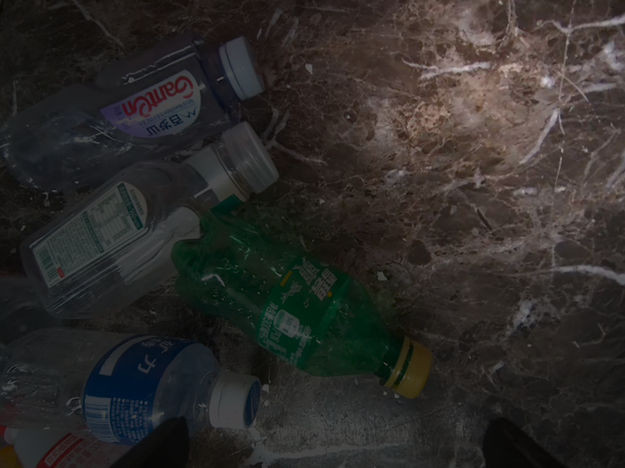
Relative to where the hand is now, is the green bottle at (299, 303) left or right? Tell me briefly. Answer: My answer: left.
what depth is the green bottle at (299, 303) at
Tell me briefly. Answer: Around 15.9 centimetres.
